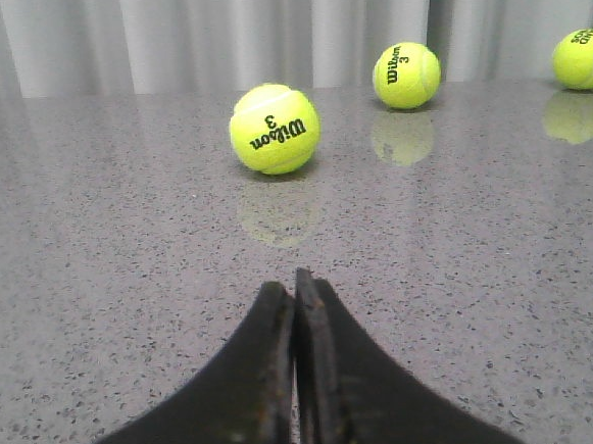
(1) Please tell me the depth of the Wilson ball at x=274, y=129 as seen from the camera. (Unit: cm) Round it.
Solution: 35 centimetres
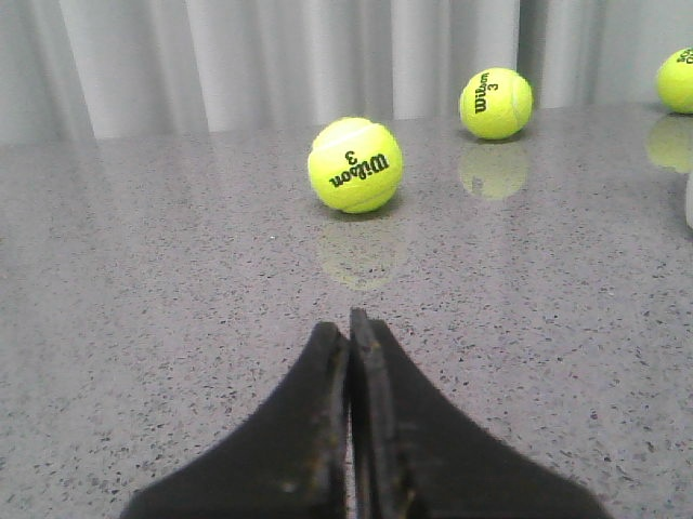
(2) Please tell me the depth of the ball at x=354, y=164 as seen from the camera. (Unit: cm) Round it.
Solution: 36 centimetres
